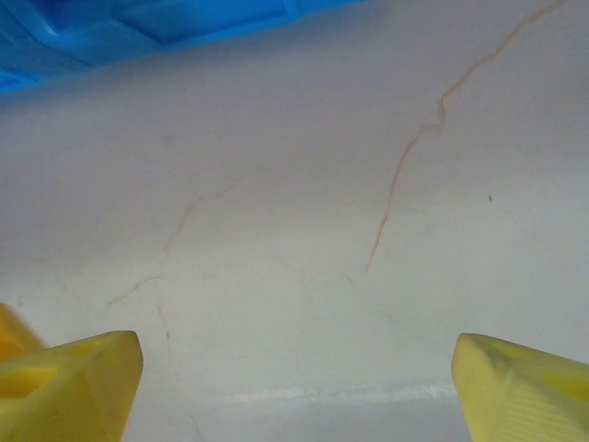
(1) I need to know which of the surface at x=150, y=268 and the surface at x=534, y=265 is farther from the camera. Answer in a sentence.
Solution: It would be the surface at x=150, y=268.
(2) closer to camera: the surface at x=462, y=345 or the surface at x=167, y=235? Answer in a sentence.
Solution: The nearer one is the surface at x=462, y=345.
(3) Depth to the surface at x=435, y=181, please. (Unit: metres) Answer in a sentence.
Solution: The depth is 0.167 m.
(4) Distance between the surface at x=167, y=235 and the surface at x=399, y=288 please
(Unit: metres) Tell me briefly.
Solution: Roughly 0.130 m in a straight line.
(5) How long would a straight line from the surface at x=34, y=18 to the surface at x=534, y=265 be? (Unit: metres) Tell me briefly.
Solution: 0.238 m
